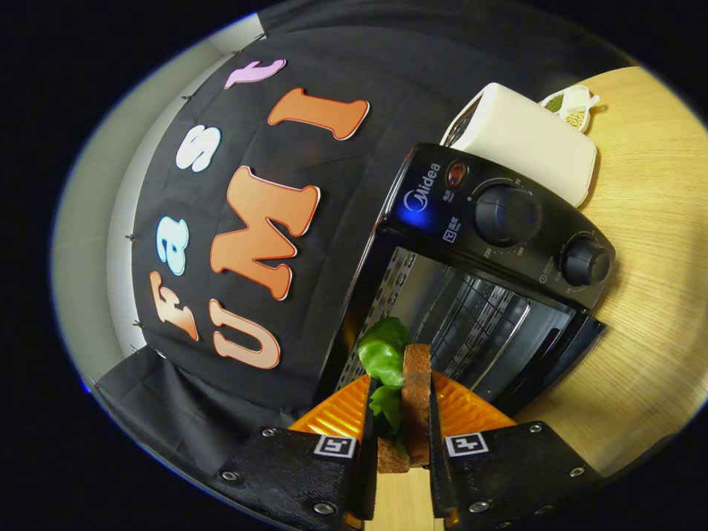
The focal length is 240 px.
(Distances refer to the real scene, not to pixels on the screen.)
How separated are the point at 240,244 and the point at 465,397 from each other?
0.647 meters

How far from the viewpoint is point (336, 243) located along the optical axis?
572 millimetres

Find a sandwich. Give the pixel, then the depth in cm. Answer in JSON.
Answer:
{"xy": [414, 403], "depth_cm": 9.7}

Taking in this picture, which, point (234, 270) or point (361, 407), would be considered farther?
point (234, 270)

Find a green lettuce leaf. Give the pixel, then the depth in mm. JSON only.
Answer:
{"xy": [383, 352], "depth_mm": 127}

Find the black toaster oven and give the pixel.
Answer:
(510, 220)

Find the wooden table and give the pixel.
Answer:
(657,295)

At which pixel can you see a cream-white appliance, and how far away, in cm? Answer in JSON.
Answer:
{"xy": [532, 144], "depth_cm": 13.6}

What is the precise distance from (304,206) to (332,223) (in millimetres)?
87

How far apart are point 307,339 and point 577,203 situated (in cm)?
69.7

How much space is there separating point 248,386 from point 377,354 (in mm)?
920

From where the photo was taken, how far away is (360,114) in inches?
19.16

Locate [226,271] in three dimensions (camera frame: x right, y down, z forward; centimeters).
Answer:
(-37.9, 1.6, 64.0)

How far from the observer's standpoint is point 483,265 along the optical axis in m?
0.109

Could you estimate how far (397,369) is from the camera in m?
0.116

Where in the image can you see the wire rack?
(469, 316)

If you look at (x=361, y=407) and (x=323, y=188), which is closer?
(x=361, y=407)

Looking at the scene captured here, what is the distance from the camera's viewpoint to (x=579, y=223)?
93 mm

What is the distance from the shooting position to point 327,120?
0.501m

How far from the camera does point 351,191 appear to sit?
53.6 centimetres

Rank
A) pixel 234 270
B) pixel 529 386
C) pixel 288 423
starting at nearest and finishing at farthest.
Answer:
1. pixel 529 386
2. pixel 234 270
3. pixel 288 423

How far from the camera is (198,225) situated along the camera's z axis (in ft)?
2.056

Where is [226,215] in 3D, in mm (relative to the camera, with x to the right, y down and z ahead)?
(-361, -158, 596)
